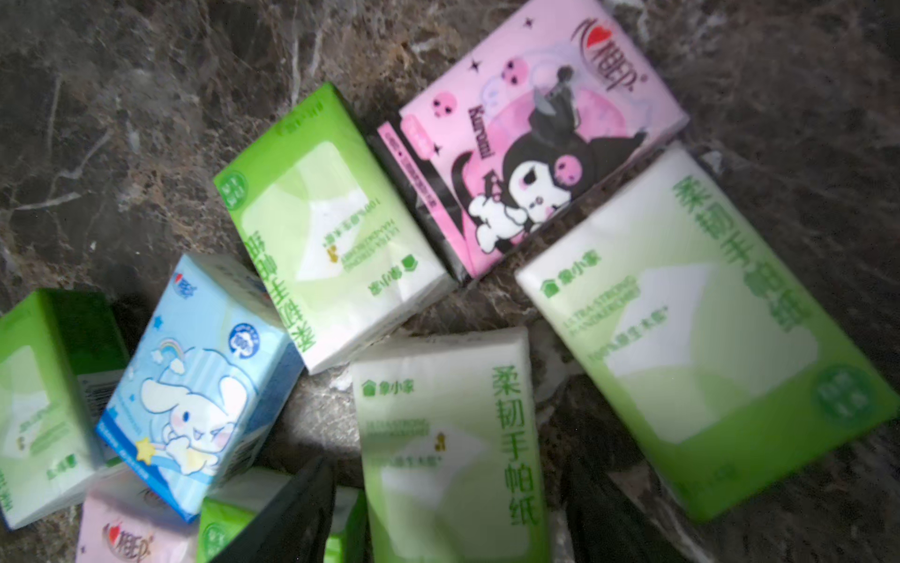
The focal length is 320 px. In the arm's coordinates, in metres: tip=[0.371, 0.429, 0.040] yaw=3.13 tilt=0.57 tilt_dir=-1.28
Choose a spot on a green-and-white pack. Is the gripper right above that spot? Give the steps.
Green-and-white pack: at (447, 429)
Going straight down, the gripper lands at: (447, 469)
Gap right in the picture ≈ 0.002 m
Gap up in the picture ≈ 0.013 m
Picture right, in the arm's axes = (cos(yaw), sin(yaw)) = (cos(3.13), sin(3.13)) = (-1.000, 0.012)
Picture up, in the arm's axes = (-sin(yaw), cos(yaw)) = (-0.012, -1.000)
Move = gap right × picture right + gap up × picture up = 0.002 × (-1.000, 0.012) + 0.013 × (-0.012, -1.000) = (-0.002, -0.013) m
Goal = tip + move = (0.371, 0.429) + (-0.002, -0.013) = (0.369, 0.416) m
Length of the move = √((-0.002)² + (-0.013)²) = 0.013 m
Lined up (within 0.02 m)? 0.013 < 0.02, so yes
